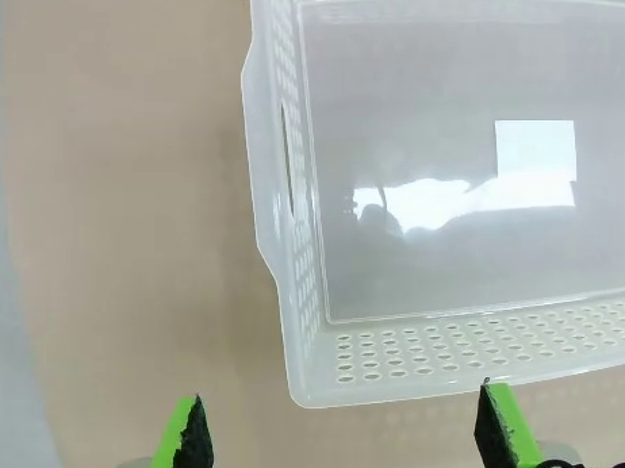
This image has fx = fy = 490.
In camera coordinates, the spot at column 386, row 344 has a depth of 0.246 meters.
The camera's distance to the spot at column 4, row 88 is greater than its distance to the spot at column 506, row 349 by 0.049 meters.
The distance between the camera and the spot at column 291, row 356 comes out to 0.200 meters.
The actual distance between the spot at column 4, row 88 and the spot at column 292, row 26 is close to 0.192 meters.
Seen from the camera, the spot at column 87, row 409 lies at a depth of 0.289 meters.
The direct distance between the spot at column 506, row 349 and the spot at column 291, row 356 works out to 0.104 meters.
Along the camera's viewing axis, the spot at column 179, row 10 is 0.257 meters out.
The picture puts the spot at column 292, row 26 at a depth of 0.251 meters.
